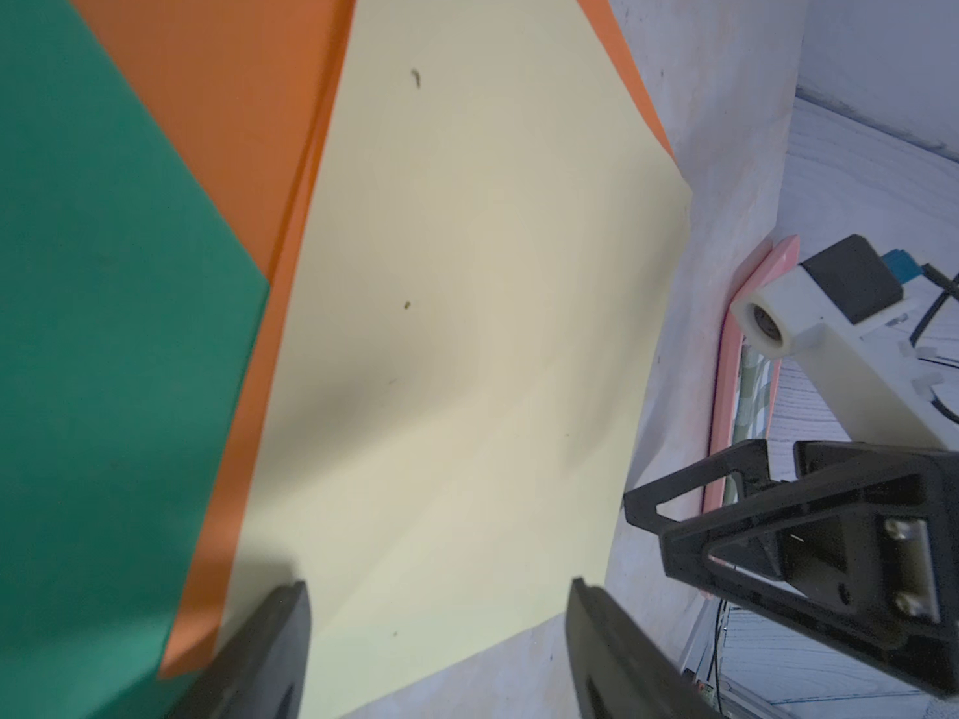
**For the gripper to avoid the yellow paper at pixel (495,241), is the correct image-space direction down or up?**
down

**gripper needs to line up with the yellow paper at pixel (495,241). which way should it move sideways, left or right?**
right

